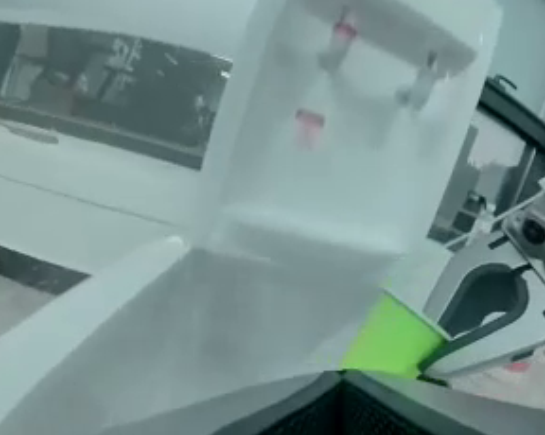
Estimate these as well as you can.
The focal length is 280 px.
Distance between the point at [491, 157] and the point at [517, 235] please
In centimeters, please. About 124.7 cm
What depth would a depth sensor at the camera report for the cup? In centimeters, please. About 17.1 cm
